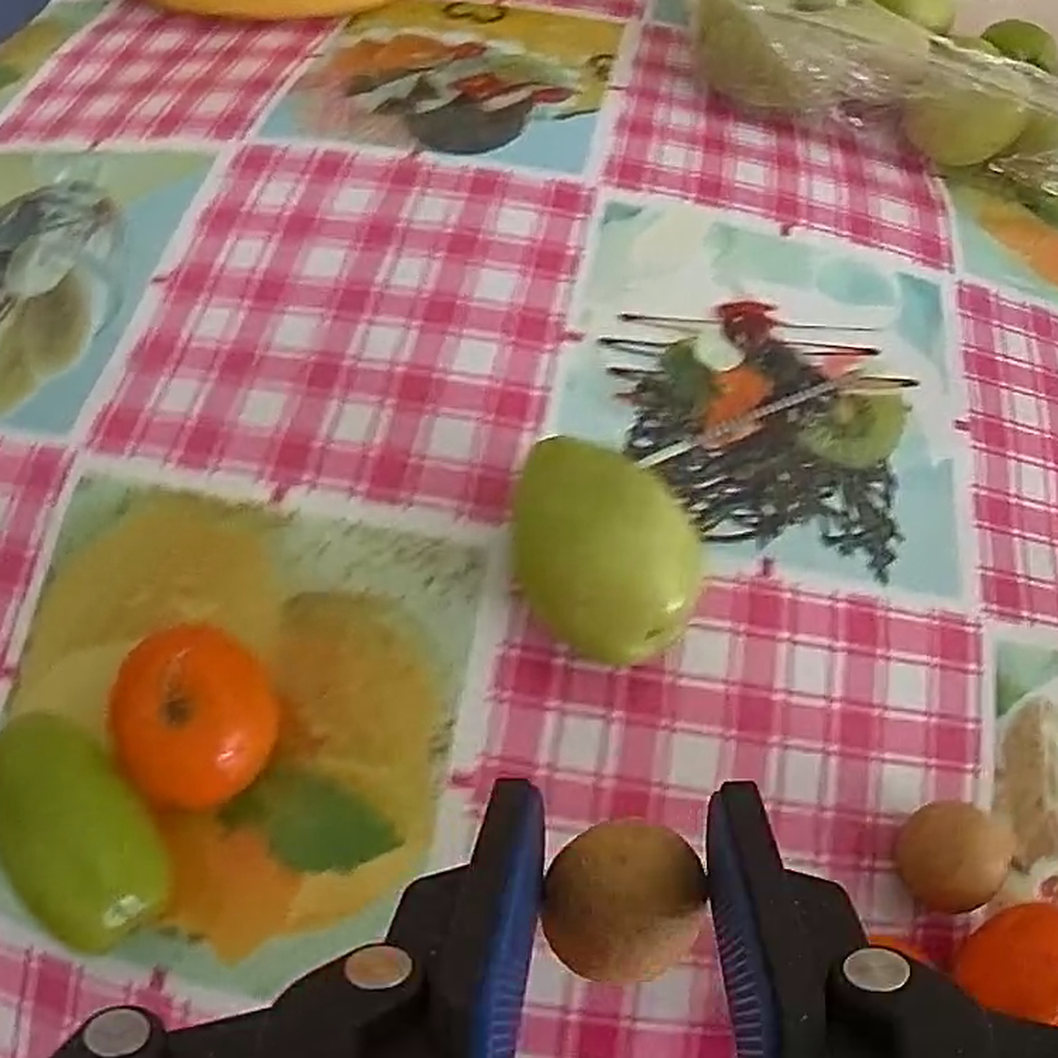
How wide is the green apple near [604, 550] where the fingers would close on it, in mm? Roughly 43 millimetres.
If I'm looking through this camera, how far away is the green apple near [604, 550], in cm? The camera is 17.4 centimetres from the green apple near [604, 550].
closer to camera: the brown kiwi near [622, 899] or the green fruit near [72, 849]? Pretty sure it's the brown kiwi.
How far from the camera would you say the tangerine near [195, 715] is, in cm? It's 15.5 centimetres away.
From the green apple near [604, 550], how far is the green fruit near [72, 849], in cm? 12.3 centimetres or so.
